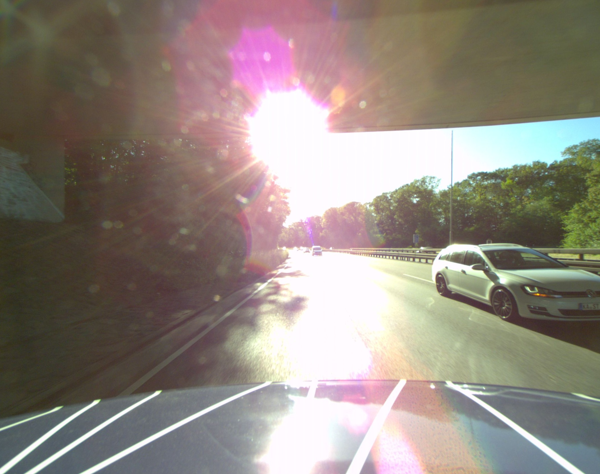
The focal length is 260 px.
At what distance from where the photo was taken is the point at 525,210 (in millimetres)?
61132

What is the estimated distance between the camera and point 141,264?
11.5 metres

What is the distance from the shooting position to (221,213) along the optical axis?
2366 centimetres

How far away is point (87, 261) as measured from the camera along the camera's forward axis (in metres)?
9.50

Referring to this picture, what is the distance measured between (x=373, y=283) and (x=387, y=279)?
1653 mm

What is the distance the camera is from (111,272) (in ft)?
31.8

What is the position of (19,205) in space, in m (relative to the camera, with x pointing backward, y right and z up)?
(-10.10, -10.02, 1.08)

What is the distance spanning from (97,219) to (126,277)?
6.36 metres

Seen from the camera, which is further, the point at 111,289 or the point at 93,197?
the point at 93,197

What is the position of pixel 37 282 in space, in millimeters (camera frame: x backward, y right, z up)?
(-7229, -6829, -1230)

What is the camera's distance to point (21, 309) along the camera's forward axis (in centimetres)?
612

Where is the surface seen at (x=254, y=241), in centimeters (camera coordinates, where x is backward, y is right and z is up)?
(-3694, -626, -75)

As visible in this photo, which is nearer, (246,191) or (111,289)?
(111,289)

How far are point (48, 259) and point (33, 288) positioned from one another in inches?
74.1

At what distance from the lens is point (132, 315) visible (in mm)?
6483

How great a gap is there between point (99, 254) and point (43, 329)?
530 cm

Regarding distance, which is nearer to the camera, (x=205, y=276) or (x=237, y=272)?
(x=205, y=276)

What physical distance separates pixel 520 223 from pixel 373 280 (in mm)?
73359

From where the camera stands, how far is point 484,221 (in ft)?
243

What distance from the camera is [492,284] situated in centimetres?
619

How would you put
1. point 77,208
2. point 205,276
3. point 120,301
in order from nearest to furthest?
point 120,301 → point 205,276 → point 77,208

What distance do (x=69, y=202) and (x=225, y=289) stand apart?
29.4 feet

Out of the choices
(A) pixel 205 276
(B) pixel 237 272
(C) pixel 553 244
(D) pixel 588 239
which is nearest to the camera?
(A) pixel 205 276
